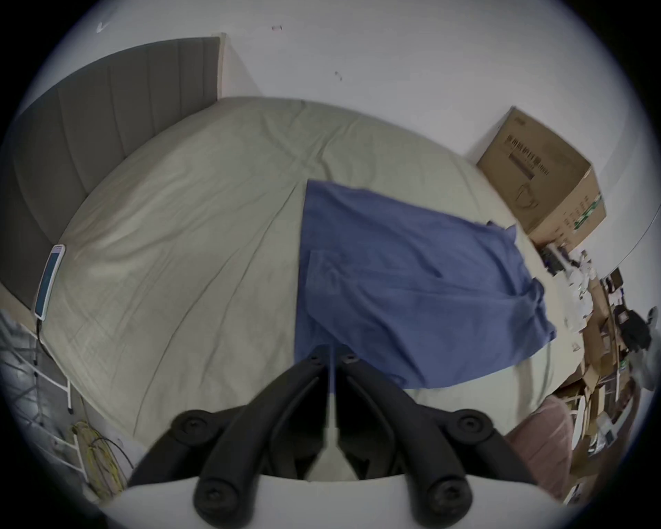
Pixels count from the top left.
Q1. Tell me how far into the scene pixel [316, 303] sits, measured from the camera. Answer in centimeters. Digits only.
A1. 20.9

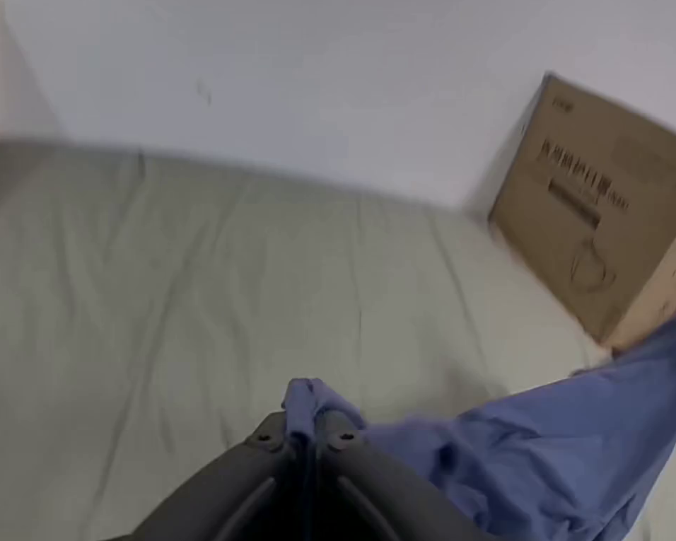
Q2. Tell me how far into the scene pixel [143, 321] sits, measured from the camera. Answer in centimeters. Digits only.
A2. 48.5

